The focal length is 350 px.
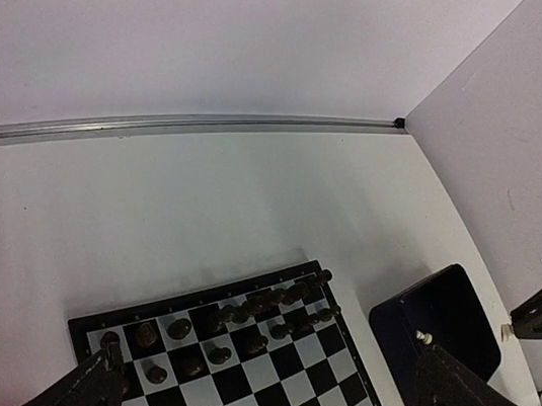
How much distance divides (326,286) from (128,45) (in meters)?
0.357

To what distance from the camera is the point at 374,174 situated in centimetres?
58.4

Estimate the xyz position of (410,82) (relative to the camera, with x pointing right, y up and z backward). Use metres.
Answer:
(0.290, 0.248, -0.644)

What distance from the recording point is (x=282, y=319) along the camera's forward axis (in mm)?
345

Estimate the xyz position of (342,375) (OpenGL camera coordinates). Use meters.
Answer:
(0.079, -0.188, -0.340)

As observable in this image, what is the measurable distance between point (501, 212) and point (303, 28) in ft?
1.802

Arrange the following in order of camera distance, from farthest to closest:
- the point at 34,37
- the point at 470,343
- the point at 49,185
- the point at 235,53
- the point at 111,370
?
the point at 470,343 → the point at 235,53 → the point at 49,185 → the point at 34,37 → the point at 111,370

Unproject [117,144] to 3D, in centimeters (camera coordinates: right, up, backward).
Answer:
(-18.2, 6.9, -37.7)

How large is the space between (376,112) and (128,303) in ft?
2.020

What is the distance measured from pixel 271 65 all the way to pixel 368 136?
273mm

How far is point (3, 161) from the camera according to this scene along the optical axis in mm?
295

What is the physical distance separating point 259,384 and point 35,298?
0.222 meters

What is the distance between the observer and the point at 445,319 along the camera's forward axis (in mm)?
482

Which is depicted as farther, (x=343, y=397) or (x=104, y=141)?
(x=104, y=141)

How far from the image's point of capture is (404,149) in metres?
0.692

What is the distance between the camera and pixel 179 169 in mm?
401

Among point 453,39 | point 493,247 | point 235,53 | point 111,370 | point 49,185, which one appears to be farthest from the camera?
point 493,247

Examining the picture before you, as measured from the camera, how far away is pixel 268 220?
42.5cm

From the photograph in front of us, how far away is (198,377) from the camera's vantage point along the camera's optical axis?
275 mm

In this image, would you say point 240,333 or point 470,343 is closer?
point 240,333

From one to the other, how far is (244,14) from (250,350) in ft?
1.186

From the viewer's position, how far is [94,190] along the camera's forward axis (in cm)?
33.5

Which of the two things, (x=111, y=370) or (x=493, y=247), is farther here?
(x=493, y=247)
